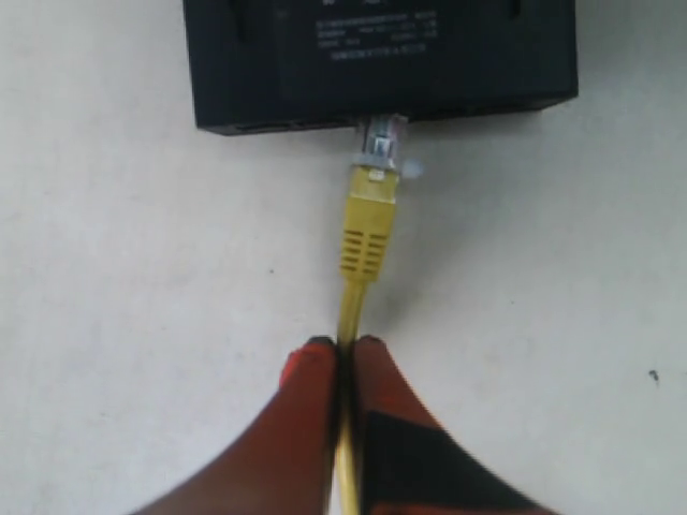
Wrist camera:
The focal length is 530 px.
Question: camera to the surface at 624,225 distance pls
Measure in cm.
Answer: roughly 13.6 cm

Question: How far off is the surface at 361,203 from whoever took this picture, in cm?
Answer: roughly 11.3 cm

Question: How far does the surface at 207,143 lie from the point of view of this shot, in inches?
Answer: roughly 5.5 in

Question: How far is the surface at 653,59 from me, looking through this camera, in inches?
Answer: roughly 5.3 in

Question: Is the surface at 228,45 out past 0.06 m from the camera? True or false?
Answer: true

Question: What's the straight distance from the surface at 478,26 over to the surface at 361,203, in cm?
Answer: roughly 4.2 cm

